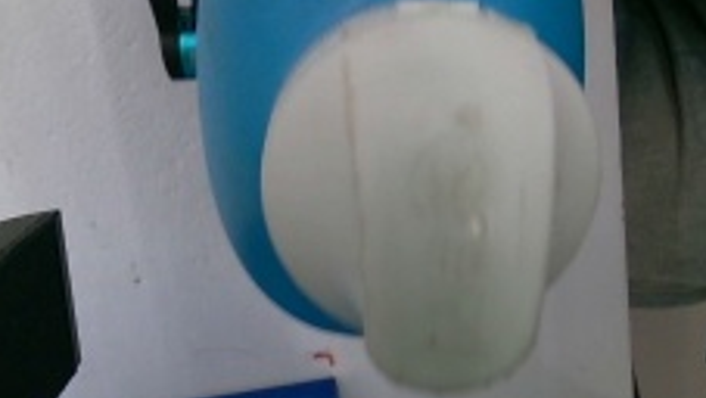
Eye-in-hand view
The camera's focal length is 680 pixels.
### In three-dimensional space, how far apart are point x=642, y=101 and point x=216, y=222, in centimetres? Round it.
Around 26 centimetres

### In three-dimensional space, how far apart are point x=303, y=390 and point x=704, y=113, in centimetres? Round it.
Around 27 centimetres

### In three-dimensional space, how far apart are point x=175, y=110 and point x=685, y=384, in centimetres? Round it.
Around 106 centimetres

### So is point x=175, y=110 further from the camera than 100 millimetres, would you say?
Yes

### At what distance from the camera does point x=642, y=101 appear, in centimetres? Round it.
Around 39 centimetres

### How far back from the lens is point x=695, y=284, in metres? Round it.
Around 0.41 metres

